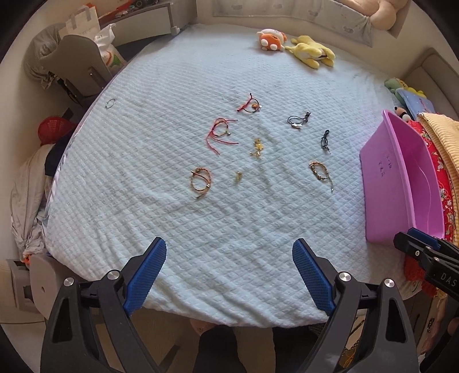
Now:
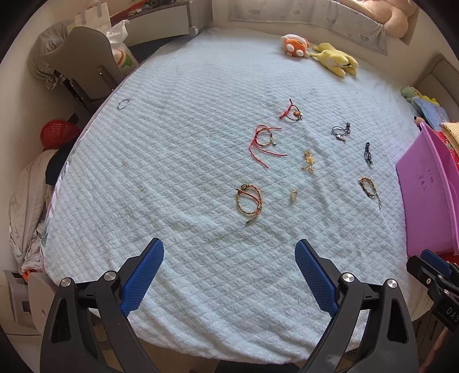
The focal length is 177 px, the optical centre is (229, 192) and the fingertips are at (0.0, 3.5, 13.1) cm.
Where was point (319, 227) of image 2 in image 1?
[260, 204]
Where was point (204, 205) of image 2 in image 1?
[167, 184]
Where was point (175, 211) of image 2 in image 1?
[145, 190]
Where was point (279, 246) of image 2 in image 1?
[223, 218]
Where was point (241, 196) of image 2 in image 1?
[195, 177]
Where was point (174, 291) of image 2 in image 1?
[141, 250]
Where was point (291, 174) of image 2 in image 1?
[239, 159]
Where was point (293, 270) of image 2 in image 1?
[234, 239]
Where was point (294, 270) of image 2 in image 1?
[235, 239]
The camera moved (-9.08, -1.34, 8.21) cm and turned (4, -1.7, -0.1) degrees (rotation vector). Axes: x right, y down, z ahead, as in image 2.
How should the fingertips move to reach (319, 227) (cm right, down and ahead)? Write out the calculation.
Same point in image 1: (260, 204)
Lens distortion: too large to triangulate
Estimated depth: about 30.4 cm
Right of the camera: about 17.2 cm
Down from the camera: about 6.8 cm
Offset = (right, down, depth) - fingertips = (17.2, 6.8, 30.4) - (0.0, 3.5, 13.1) = (17.2, 3.3, 17.3) cm
If I closed now, would that point be between the fingertips? no
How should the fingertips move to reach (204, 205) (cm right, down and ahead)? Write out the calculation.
Same point in image 1: (167, 184)
Lens distortion: too large to triangulate
Estimated depth: about 32.3 cm
Right of the camera = (x - centre x) * depth / focal length = (204 - 229) * 32.3 / 177 = -4.6 cm
Down from the camera = (y - centre y) * depth / focal length = (205 - 192) * 32.3 / 177 = 2.4 cm
Offset = (right, down, depth) - fingertips = (-4.6, 2.4, 32.3) - (0.0, 3.5, 13.1) = (-4.6, -1.1, 19.2) cm
If I closed now, would that point be between the fingertips? no
